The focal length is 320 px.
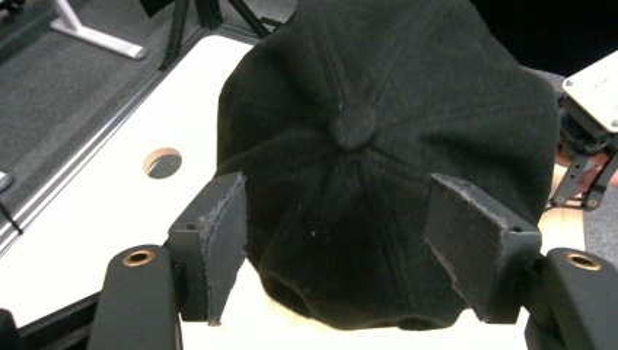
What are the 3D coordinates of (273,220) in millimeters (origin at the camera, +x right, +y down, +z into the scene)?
(-18, 23, 159)

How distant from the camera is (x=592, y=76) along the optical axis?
24.6 cm

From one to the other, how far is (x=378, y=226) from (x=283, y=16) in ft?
5.49

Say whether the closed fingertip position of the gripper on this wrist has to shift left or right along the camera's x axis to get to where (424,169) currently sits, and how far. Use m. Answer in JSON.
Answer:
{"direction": "right", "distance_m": 0.038}

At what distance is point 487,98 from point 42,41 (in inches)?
77.68

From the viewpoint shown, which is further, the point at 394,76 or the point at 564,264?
the point at 394,76

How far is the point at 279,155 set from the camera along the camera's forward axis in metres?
0.15

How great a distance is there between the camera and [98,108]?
1289 millimetres

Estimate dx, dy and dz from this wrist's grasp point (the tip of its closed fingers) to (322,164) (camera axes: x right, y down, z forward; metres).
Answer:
(-0.004, -0.012, 0.025)

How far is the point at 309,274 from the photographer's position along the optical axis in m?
0.16

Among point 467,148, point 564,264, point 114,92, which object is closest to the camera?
point 564,264

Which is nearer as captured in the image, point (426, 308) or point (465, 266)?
point (465, 266)

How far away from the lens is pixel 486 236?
0.07 metres

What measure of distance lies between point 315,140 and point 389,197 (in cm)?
4.1

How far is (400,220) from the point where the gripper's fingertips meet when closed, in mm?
39

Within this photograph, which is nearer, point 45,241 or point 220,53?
point 45,241

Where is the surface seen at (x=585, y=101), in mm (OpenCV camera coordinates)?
(219, -59, 250)

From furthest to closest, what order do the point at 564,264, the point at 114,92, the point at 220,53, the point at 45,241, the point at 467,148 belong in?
1. the point at 114,92
2. the point at 220,53
3. the point at 45,241
4. the point at 467,148
5. the point at 564,264

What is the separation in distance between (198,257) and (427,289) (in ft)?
0.39

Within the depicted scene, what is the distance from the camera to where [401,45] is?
143mm

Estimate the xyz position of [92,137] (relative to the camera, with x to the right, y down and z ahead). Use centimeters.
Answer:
(-84.1, -14.6, 122.0)

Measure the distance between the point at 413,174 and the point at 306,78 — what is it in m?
0.06

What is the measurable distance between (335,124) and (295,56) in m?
0.04

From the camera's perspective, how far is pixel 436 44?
0.15 m

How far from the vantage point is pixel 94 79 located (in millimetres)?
1368

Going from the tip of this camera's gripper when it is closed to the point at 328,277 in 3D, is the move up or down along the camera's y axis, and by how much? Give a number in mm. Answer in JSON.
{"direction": "down", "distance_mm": 42}

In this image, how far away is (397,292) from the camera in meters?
0.15
